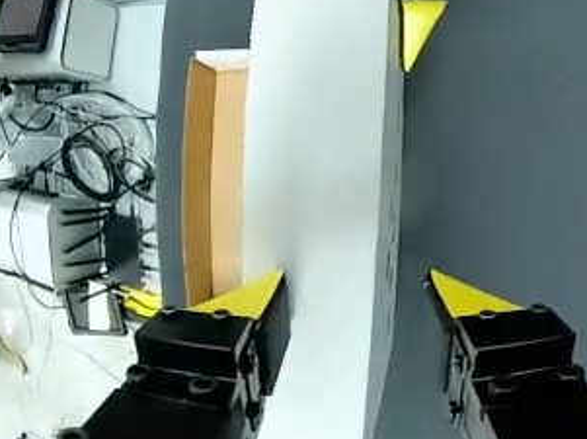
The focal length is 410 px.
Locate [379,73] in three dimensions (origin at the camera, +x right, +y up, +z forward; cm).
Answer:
(2.7, 4.6, 12.2)

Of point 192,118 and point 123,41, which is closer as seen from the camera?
point 192,118

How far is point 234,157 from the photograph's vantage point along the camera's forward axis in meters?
0.31

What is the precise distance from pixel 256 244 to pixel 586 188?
258mm

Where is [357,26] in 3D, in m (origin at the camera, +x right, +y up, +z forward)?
(0.020, 0.062, 0.121)

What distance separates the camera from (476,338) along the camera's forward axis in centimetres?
8.0

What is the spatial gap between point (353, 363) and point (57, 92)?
1210mm

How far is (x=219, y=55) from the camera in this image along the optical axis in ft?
0.91

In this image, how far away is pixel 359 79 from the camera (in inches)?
4.90

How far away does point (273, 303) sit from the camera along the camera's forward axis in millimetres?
113

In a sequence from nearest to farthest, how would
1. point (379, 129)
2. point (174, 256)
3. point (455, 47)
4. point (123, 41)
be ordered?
point (379, 129), point (455, 47), point (174, 256), point (123, 41)

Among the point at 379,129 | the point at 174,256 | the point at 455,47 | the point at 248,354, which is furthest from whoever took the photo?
the point at 174,256

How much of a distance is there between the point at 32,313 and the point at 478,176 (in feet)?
5.72

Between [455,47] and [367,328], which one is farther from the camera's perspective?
[455,47]

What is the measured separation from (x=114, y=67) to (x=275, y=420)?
114.2cm

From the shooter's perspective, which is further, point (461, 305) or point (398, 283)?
point (398, 283)

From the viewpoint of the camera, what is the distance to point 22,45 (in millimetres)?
835

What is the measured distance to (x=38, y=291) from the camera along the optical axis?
1397mm

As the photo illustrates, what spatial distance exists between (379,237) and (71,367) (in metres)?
1.70

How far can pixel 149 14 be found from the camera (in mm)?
1009

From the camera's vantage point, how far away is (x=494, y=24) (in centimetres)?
24.9

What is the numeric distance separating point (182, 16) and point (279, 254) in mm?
254

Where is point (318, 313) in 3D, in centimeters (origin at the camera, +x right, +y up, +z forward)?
(0.8, -3.3, 14.2)
